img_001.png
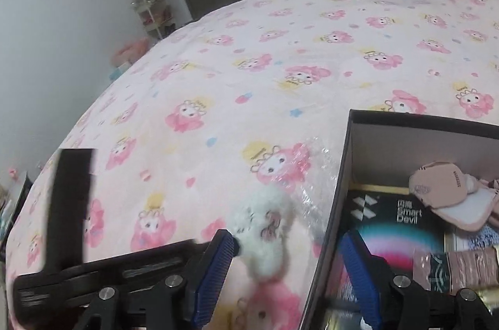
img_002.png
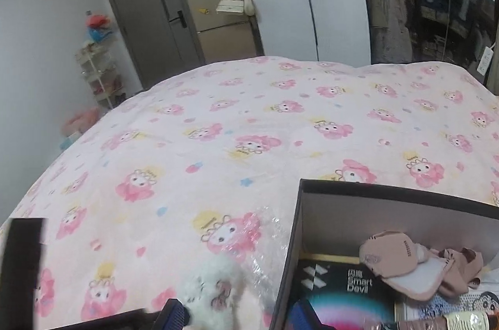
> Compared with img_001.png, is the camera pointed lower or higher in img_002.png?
Higher
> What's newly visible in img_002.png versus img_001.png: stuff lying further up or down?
Up
